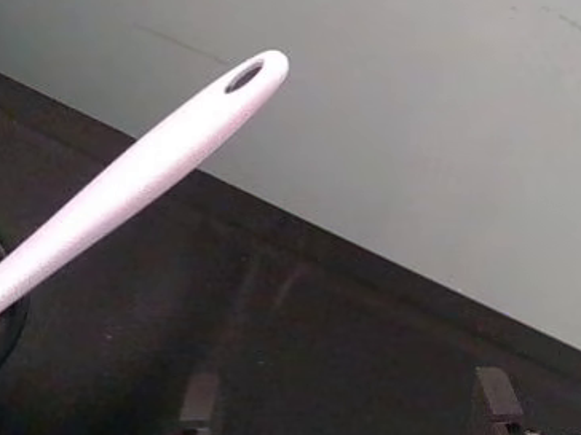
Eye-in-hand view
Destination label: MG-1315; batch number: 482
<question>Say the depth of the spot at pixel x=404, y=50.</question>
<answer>The range from the camera to the spot at pixel x=404, y=50 is 64.0 cm.</answer>
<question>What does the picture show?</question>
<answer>A pale handle with a hole near its end extends over a dark surface beside a plain grey area, with two gripper tips at the bottom edge.</answer>
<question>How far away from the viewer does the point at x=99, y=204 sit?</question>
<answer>The point at x=99, y=204 is at a depth of 15.1 cm.</answer>
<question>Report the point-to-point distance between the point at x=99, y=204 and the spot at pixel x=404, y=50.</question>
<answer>The straight-line distance between the point at x=99, y=204 and the spot at pixel x=404, y=50 is 54.3 cm.</answer>
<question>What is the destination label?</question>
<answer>The destination label is MG-1315.</answer>
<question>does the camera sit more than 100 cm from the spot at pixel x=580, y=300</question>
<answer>No.</answer>
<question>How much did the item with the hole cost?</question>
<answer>The photo can't show what it cost.</answer>
